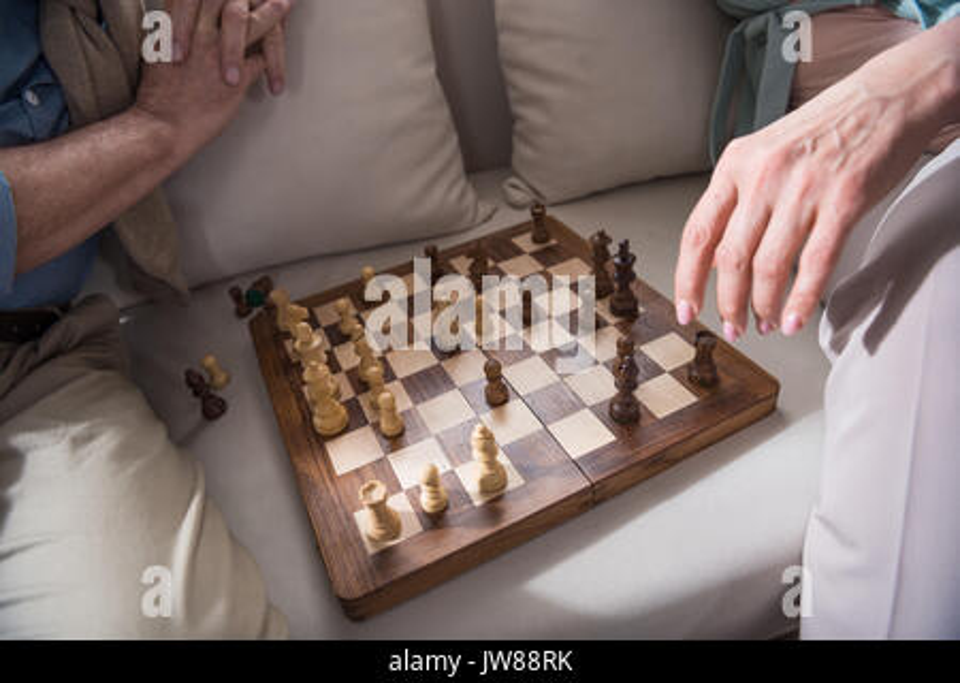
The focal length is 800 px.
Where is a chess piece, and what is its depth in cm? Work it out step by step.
Pixel: (626, 385)
Edge pixels: (626, 338), (626, 423)
Apparent span = 423 - 338 = 85 px
Physical span ~ 6.3 cm
Depth = focal length * physical span / apparent span = 800 * 6.3 / 85 = 59.3 cm
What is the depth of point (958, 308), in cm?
47.4
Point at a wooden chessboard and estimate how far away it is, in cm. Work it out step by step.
Pixel: (523, 427)
Edge pixels: (301, 483), (741, 355)
Apparent span = sqrt((741 - 301)**2 + (483 - 355)**2) = 458 px
Physical span ~ 34.0 cm
Depth = focal length * physical span / apparent span = 800 * 34.0 / 458 = 59.4 cm
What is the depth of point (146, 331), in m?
0.762
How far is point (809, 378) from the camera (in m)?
0.634
